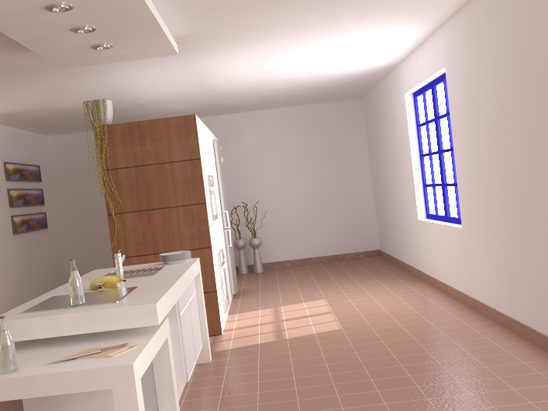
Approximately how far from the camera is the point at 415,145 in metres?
7.89

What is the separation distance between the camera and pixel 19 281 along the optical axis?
28.9 feet

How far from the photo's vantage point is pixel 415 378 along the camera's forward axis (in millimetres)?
4240

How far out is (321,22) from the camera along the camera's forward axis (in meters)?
5.39

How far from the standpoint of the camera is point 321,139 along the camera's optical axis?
428 inches

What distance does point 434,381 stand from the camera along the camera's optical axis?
13.6 feet

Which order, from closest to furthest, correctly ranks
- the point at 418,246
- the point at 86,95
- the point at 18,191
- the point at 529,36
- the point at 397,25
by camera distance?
1. the point at 529,36
2. the point at 397,25
3. the point at 86,95
4. the point at 418,246
5. the point at 18,191

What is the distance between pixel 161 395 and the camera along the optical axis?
3.58m

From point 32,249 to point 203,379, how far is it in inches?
217

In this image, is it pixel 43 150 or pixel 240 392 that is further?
pixel 43 150

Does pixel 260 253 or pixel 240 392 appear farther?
pixel 260 253

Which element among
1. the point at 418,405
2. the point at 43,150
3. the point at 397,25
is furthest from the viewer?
the point at 43,150

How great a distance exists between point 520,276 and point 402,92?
3.58 metres

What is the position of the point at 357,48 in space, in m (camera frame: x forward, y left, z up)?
(6.68, -0.80, 1.51)

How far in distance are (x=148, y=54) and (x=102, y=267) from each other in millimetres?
6369

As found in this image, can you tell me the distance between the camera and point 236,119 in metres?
10.8

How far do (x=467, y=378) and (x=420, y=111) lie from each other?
14.2 ft

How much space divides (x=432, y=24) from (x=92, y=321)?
4.17 metres

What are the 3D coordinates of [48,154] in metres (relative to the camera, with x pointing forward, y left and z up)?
(10.70, 3.54, 0.80)

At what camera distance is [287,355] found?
5.16 meters

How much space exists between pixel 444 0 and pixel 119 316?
11.5 feet

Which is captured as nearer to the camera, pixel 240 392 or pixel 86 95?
pixel 240 392

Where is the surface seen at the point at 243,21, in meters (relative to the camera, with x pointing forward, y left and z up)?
(5.05, 0.22, 1.35)
